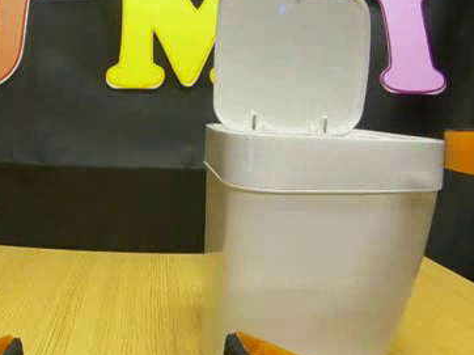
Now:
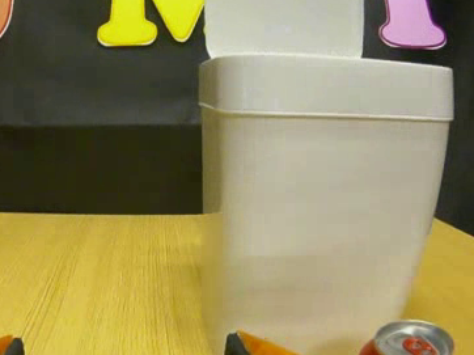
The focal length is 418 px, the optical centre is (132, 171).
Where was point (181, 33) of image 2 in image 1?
[187, 78]
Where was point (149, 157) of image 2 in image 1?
[153, 199]
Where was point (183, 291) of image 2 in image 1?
[184, 333]
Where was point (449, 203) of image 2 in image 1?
[440, 244]
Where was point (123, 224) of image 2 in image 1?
[126, 262]
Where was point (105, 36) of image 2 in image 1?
[113, 78]
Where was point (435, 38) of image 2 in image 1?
[435, 83]
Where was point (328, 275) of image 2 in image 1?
[316, 328]
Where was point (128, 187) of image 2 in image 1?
[132, 226]
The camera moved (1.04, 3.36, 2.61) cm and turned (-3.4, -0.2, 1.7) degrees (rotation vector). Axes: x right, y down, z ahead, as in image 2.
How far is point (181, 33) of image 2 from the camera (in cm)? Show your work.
Match in image 1: (187, 78)
Lens distortion: too large to triangulate
Depth by eye ≈ 69.8 cm
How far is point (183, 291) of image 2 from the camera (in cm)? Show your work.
Match in image 1: (184, 333)
Lens distortion: too large to triangulate
Depth by eye ≈ 43.9 cm
